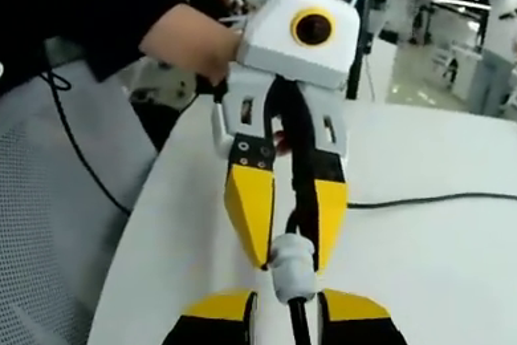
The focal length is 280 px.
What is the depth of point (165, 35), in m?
0.274
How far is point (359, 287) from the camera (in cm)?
21.7
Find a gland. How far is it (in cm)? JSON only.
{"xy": [290, 262], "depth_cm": 12.0}
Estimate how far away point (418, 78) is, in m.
4.034
